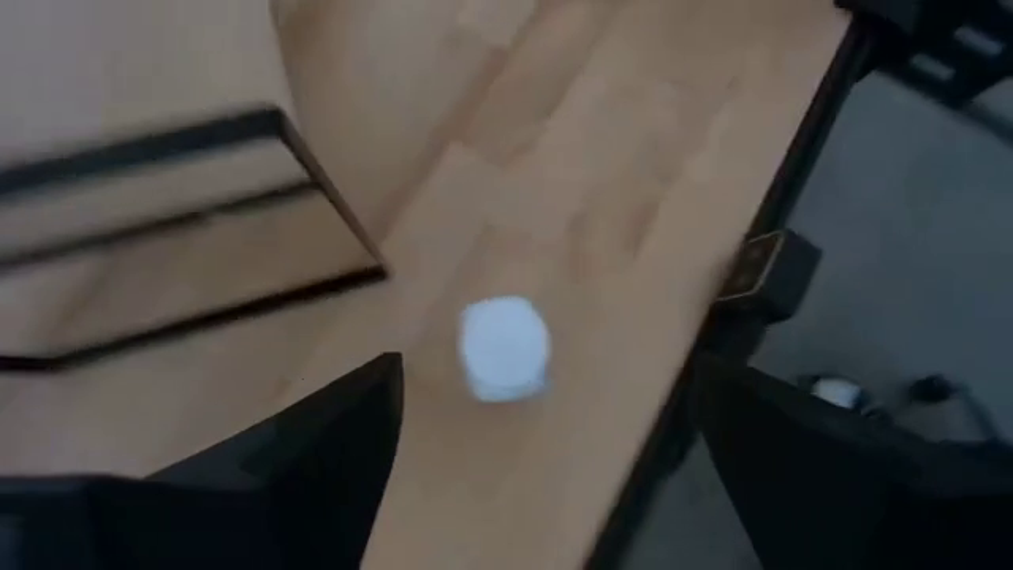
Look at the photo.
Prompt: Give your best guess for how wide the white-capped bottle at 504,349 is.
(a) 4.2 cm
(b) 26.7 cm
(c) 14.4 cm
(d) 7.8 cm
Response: a

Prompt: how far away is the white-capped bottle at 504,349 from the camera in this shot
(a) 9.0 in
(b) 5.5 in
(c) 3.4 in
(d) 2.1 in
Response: a

